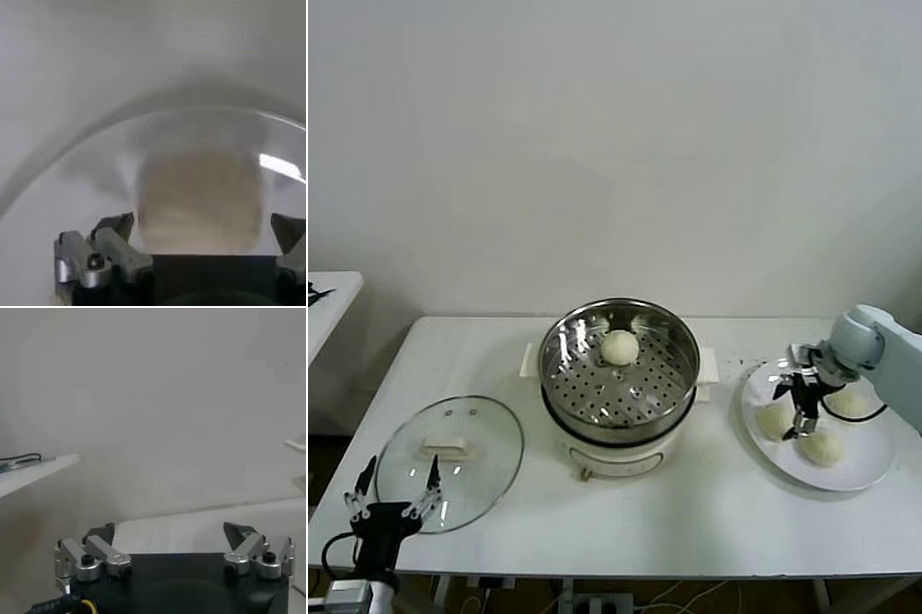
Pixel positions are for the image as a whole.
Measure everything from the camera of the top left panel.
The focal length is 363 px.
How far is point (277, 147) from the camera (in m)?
0.245
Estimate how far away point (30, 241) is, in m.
0.226
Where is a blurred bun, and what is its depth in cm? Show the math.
Pixel: (199, 197)
Edge pixels: (137, 201), (262, 201)
Size in the image = 262 - 137 = 125 px
True size ~ 8.5 cm
Depth = focal length * true size / size in the image = 363 * 8.5 / 125 = 24.7 cm
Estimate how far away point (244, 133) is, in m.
0.243
